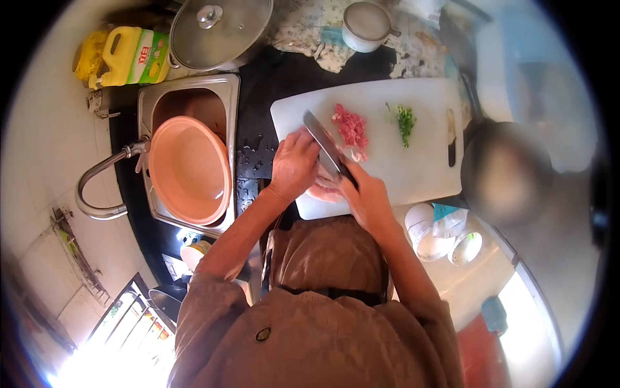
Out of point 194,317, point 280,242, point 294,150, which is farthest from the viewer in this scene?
point 280,242

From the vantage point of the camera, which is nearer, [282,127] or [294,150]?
[294,150]

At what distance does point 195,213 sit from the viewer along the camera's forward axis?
2.392 ft

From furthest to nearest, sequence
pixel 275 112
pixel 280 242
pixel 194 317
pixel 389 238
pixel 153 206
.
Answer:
pixel 153 206 → pixel 280 242 → pixel 275 112 → pixel 389 238 → pixel 194 317

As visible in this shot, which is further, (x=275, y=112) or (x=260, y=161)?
(x=260, y=161)

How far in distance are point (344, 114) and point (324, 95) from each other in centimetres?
5.9

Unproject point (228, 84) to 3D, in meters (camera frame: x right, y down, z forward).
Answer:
(-0.170, -0.267, 0.376)

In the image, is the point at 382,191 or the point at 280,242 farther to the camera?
the point at 280,242

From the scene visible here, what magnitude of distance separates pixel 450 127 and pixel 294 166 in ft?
1.246

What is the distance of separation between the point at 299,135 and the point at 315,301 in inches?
11.21

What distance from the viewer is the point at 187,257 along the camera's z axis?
547 millimetres

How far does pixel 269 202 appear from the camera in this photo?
1.206 ft

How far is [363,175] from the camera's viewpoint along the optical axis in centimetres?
31.5

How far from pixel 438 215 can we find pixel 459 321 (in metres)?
2.476

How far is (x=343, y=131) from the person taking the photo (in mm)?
382

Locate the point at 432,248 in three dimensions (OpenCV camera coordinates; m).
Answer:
(0.923, 0.339, 1.167)

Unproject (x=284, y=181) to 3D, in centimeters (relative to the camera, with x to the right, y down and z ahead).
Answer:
(-3.3, -3.6, 36.5)

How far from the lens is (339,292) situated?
350 mm

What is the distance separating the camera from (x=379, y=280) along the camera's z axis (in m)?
0.370

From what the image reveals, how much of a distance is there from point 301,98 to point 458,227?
3.126 ft

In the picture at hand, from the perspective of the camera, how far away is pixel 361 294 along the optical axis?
0.358 m

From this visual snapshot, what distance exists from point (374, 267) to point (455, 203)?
33.04 inches

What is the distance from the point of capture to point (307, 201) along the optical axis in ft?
1.563
